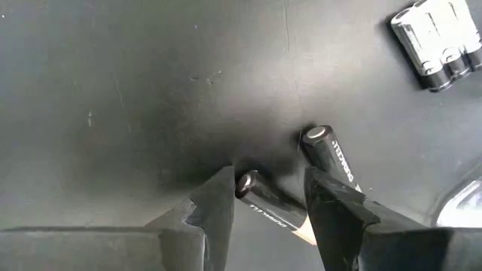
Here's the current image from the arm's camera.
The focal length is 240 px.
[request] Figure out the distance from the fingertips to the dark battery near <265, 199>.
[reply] 0.010 m
